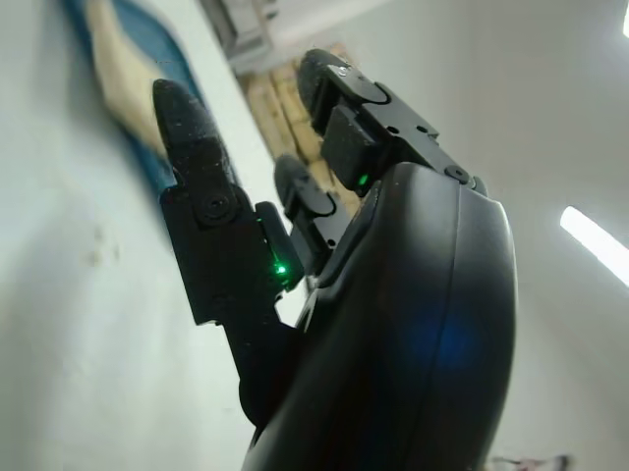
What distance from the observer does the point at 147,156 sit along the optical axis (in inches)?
8.44

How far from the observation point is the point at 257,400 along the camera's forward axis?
67mm

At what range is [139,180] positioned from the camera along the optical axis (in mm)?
208

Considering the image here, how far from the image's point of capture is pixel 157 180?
0.217 meters

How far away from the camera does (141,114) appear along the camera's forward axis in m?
0.189
